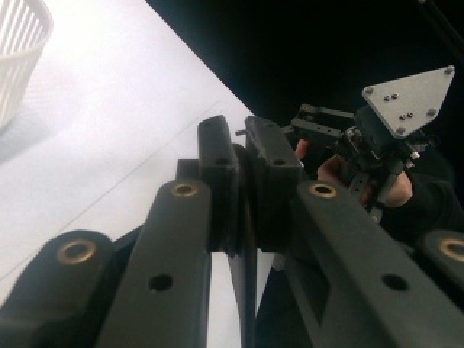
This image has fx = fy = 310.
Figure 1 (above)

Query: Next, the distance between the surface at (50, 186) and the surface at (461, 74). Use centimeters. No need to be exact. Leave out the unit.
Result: 127
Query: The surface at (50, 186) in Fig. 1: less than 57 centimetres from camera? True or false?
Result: True
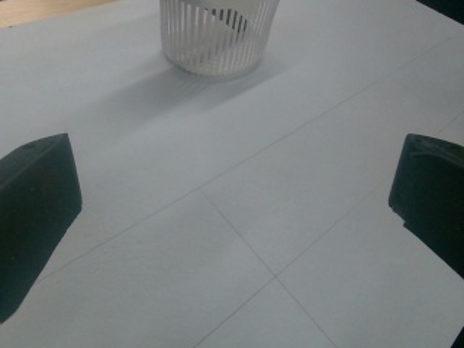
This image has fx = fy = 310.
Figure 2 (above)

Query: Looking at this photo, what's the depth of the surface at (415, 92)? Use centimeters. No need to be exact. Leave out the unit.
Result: 40
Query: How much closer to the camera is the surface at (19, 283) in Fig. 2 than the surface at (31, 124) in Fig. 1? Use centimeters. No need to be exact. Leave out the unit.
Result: 21
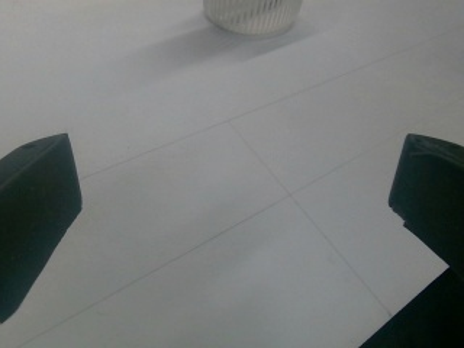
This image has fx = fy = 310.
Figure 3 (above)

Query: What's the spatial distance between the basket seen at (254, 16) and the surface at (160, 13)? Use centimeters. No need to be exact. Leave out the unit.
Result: 12
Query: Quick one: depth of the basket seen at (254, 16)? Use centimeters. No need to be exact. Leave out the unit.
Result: 36
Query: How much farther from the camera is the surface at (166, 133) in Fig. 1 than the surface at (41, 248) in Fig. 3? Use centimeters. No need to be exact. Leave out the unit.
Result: 33
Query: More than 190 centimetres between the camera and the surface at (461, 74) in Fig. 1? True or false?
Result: False
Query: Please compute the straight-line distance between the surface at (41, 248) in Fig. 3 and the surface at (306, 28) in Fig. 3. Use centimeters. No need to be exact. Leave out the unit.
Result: 42
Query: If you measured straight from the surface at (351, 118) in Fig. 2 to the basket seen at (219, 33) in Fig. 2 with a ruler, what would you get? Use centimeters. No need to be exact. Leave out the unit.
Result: 17
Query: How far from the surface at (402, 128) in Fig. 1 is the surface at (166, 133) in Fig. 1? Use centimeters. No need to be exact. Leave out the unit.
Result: 26
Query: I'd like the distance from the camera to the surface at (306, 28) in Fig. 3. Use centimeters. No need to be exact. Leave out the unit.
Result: 41
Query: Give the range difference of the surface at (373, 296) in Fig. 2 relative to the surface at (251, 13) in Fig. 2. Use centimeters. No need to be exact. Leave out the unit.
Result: -6
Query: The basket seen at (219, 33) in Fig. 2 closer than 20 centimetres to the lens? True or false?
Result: False
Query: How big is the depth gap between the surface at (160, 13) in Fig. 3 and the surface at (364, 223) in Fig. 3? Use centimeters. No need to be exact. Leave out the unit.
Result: 13
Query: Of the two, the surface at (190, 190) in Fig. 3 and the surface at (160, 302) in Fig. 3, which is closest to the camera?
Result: surface at (160, 302) in Fig. 3
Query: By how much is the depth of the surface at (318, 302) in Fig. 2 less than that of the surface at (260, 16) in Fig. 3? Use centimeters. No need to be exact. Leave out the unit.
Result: 14
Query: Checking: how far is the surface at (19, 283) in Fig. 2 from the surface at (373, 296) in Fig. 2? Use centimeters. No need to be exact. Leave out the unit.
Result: 23
